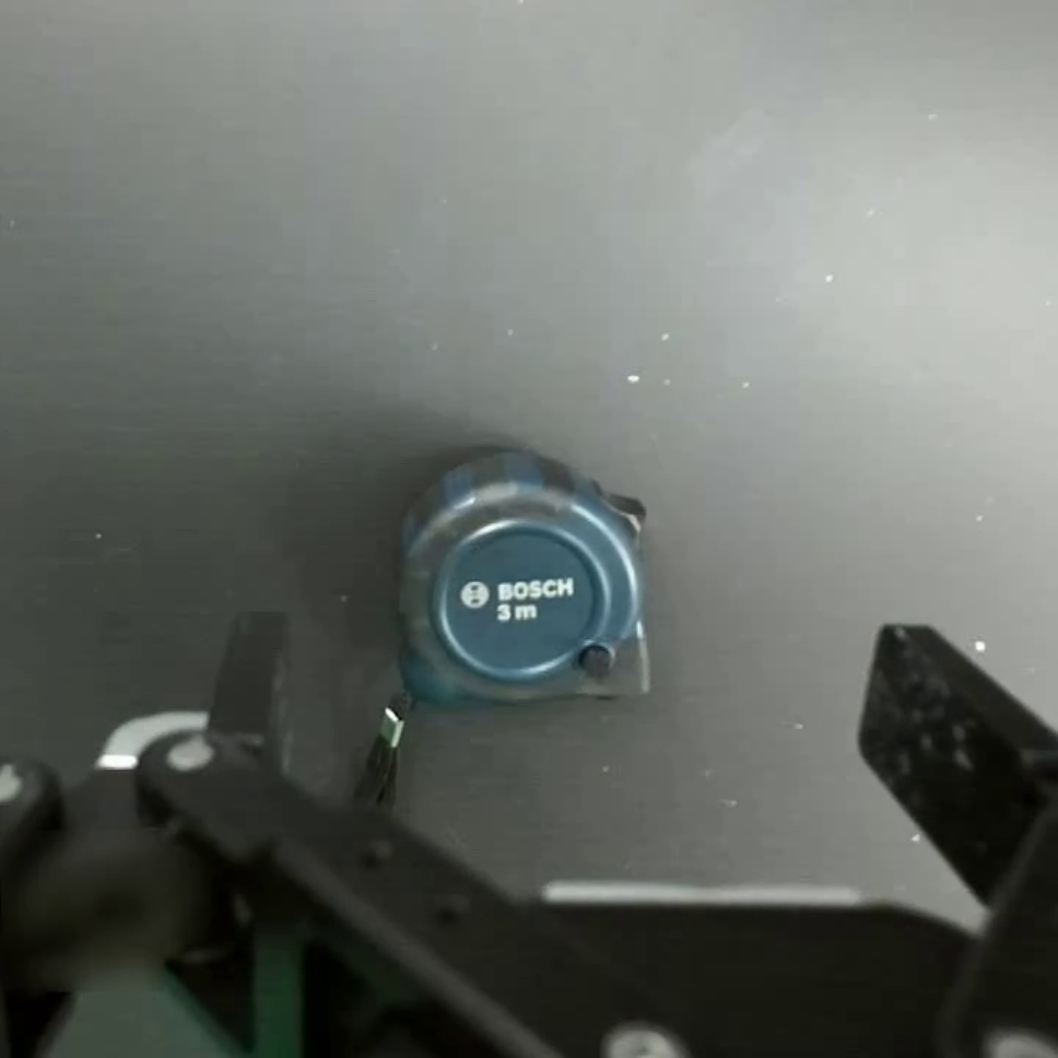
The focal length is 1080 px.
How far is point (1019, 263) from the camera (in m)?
0.27
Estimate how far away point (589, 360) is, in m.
0.28
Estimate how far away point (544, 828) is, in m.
0.31
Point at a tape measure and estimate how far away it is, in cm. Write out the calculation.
Pixel: (523, 585)
Edge pixels: (517, 452), (526, 699)
Size in pixels = √((526 - 517)² + (699 - 452)²) = 247 px
Actual size ≈ 6.1 cm
Depth = focal length × actual size / size in pixels = 1080 × 6.1 / 247 = 26.7 cm
